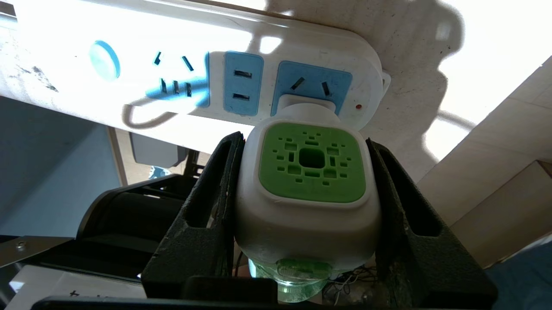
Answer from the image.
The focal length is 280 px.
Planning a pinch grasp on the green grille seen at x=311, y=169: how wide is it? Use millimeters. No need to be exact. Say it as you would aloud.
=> Thirty-three millimetres.
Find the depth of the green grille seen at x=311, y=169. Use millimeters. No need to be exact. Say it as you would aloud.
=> Eighty-eight millimetres.
